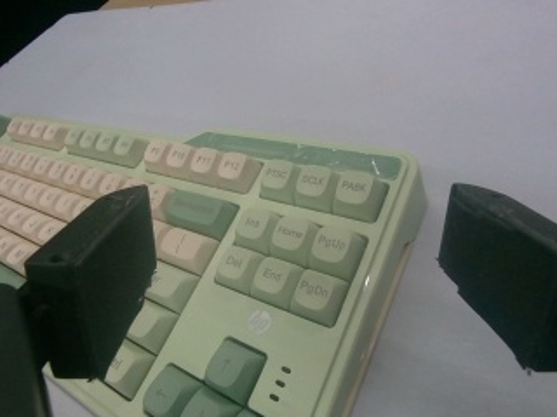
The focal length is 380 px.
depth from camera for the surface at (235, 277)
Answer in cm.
Roughly 15.8 cm.
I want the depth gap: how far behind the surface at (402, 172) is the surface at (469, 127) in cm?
Looks like 4.3 cm.
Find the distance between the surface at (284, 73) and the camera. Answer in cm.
The camera is 29.4 cm from the surface at (284, 73).
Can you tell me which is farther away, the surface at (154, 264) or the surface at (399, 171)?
The surface at (399, 171) is deeper.
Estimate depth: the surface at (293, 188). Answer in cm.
Its depth is about 17.1 cm.
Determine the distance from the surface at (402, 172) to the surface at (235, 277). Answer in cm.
approx 8.5 cm
